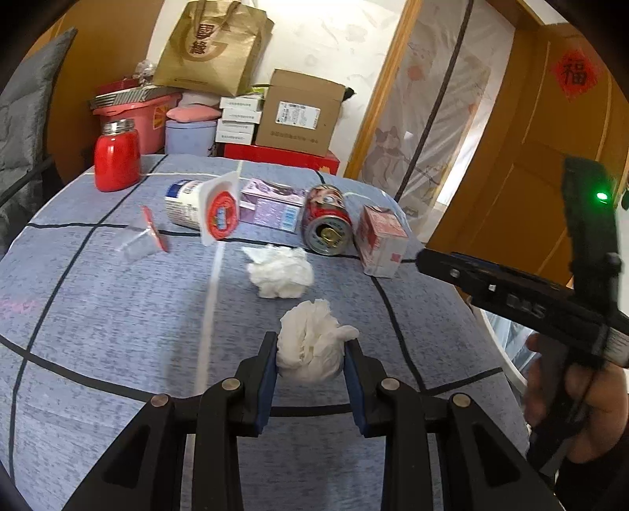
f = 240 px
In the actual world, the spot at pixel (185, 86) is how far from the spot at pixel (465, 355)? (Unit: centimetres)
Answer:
89 centimetres
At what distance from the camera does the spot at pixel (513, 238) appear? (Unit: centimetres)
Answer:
Maybe 78 centimetres.
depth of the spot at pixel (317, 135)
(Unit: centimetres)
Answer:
Around 69 centimetres.
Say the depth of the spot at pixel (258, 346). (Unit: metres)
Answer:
The spot at pixel (258, 346) sits about 0.16 metres away.
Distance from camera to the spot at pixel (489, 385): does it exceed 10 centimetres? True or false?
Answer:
True
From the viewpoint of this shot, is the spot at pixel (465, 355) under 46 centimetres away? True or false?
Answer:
True
